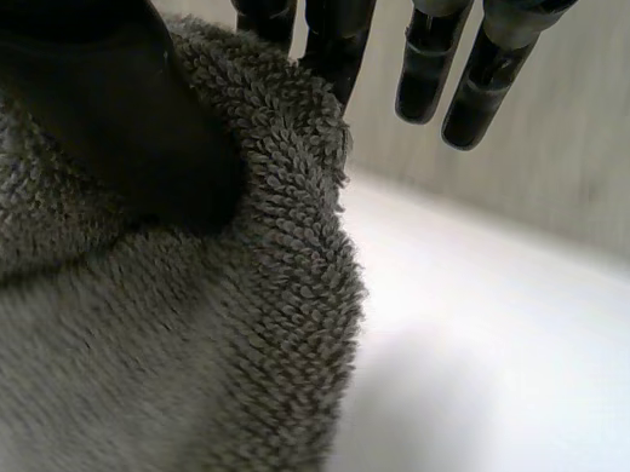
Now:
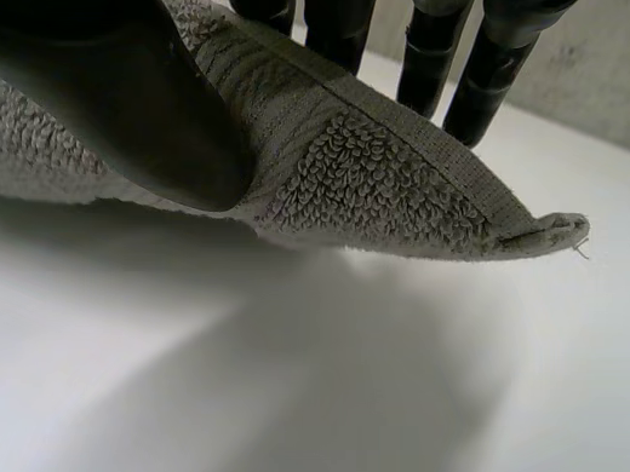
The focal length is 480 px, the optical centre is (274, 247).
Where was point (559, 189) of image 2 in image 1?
[628, 341]
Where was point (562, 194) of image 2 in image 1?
out of view
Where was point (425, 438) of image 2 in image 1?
out of view
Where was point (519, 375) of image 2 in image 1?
out of view
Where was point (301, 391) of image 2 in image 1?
out of view
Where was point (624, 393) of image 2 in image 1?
out of view
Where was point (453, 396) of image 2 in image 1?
out of view
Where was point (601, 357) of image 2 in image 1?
out of view
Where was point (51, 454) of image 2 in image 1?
out of view
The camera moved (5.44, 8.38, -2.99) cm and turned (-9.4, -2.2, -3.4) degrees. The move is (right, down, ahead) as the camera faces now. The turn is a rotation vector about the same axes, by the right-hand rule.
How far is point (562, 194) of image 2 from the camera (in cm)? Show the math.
In image 1: out of view, so can't triangulate
Estimated depth ≈ 41.7 cm
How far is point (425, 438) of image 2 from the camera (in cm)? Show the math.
In image 1: out of view, so can't triangulate
Estimated depth ≈ 22.6 cm
